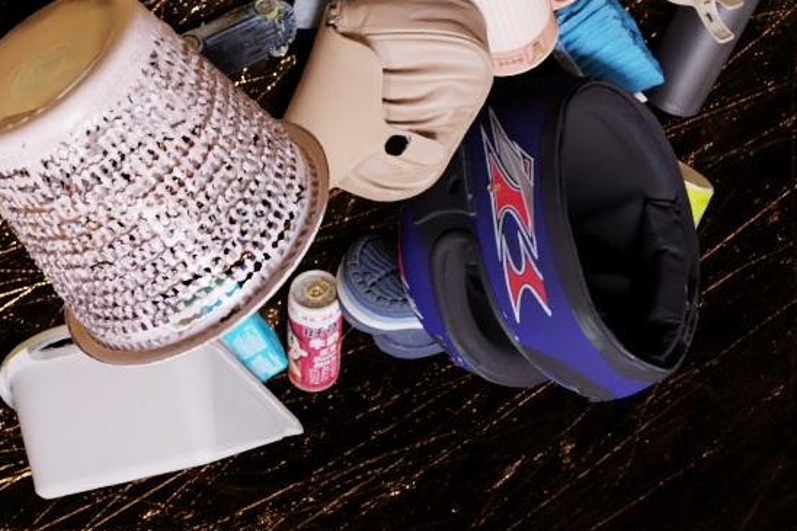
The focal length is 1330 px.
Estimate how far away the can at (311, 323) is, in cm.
132.4
